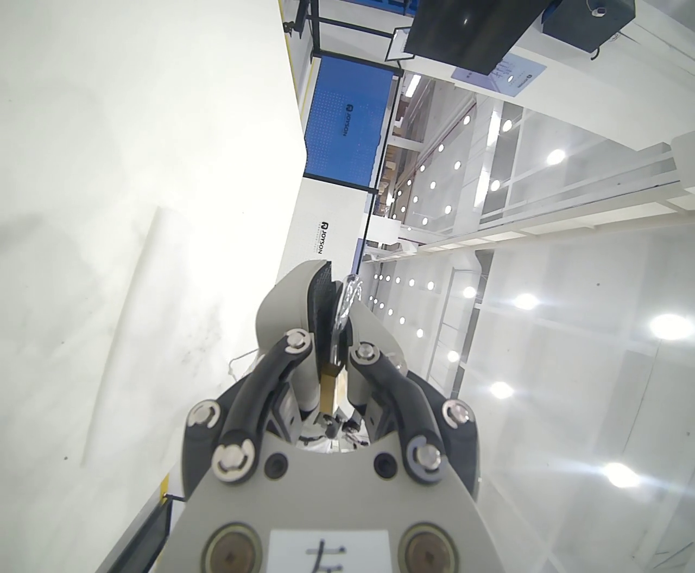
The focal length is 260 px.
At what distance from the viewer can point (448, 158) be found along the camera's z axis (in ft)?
18.851

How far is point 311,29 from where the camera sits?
2667mm

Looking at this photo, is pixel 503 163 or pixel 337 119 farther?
pixel 503 163

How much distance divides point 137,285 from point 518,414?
5211 mm

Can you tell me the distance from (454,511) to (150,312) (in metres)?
0.238

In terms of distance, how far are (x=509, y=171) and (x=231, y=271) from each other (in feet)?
18.322

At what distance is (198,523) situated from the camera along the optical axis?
0.050 m

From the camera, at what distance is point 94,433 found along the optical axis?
173mm

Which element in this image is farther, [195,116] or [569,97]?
[569,97]

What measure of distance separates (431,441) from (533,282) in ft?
16.912

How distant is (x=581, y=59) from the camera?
2138mm

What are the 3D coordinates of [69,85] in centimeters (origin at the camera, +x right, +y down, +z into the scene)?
(-12.0, -9.0, 10.2)

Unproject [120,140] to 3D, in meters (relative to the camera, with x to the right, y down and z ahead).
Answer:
(-0.124, -0.083, 0.139)

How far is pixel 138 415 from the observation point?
224mm

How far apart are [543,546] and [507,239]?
4.726 meters

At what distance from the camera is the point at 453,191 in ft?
18.370

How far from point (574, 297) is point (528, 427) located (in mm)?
2067

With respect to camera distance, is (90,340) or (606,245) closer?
(90,340)

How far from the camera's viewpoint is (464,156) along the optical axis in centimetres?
533.2

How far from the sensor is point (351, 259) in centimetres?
320.5

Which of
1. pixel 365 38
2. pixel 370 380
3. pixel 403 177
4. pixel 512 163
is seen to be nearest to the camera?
pixel 370 380

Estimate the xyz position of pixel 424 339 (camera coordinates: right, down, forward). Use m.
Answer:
(2.014, 1.212, 5.967)

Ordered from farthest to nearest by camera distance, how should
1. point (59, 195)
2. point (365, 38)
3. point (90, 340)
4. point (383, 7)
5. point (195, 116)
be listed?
point (365, 38) > point (383, 7) > point (195, 116) > point (90, 340) > point (59, 195)
